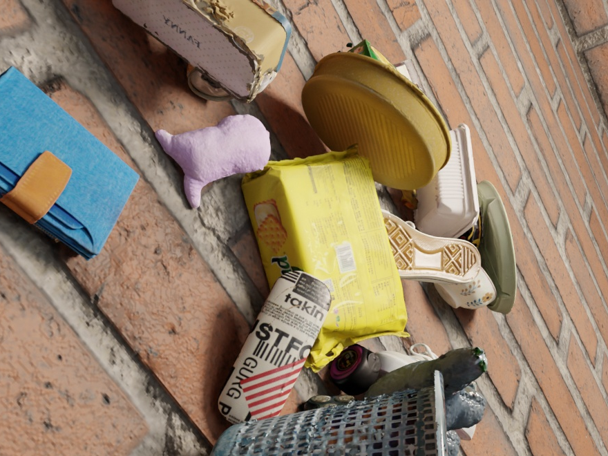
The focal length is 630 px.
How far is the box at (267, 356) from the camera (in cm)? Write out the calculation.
Endpoints: (310, 274), (234, 423)
Real span ≈ 16.4 cm
Span in the image = √((310 - 234)² + (423 - 274)²) = 167 px
Distance from the camera = focal length · real span / span in the image = 630 · 16.4 / 167 = 61.9 cm
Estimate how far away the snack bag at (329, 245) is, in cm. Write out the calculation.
Endpoints: (270, 161), (327, 364)
Real span ≈ 24.4 cm
Span in the image = √((327 - 270)² + (364 - 161)²) = 211 px
Distance from the camera = focal length · real span / span in the image = 630 · 24.4 / 211 = 72.9 cm
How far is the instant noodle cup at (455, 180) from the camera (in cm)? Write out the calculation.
Endpoints: (460, 124), (459, 237)
Real span ≈ 18.1 cm
Span in the image = √((460 - 459)² + (237 - 124)²) = 113 px
Distance from the camera = focal length · real span / span in the image = 630 · 18.1 / 113 = 100.9 cm
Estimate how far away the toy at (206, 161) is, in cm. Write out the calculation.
Endpoints: (180, 167), (264, 125)
Real span ≈ 9.6 cm
Span in the image = √((264 - 180)² + (167 - 125)²) = 94 px
Distance from the camera = focal length · real span / span in the image = 630 · 9.6 / 94 = 64.3 cm
